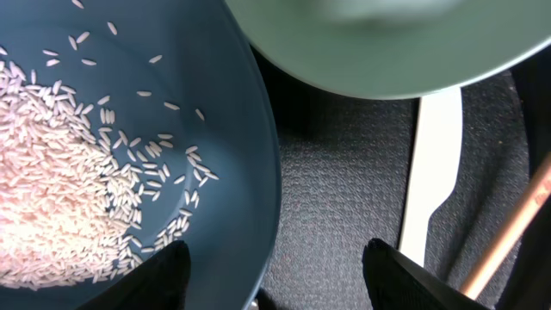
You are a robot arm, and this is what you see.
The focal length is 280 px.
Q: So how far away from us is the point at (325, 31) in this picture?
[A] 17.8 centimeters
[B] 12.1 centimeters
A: B
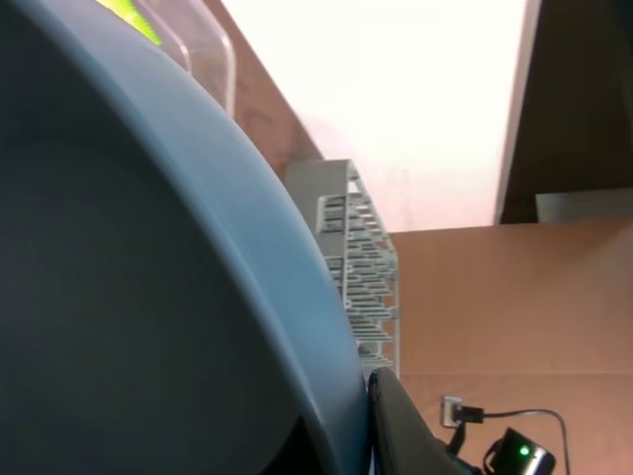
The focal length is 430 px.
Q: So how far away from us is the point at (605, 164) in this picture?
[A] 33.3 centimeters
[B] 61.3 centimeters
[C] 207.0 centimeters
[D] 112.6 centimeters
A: D
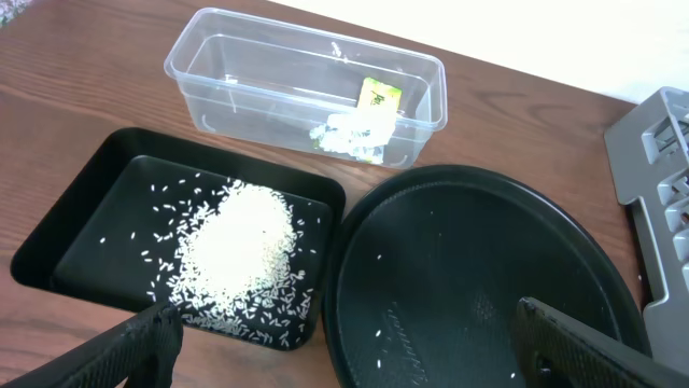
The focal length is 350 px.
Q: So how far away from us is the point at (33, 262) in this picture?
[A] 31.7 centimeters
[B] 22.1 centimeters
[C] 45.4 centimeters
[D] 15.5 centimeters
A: A
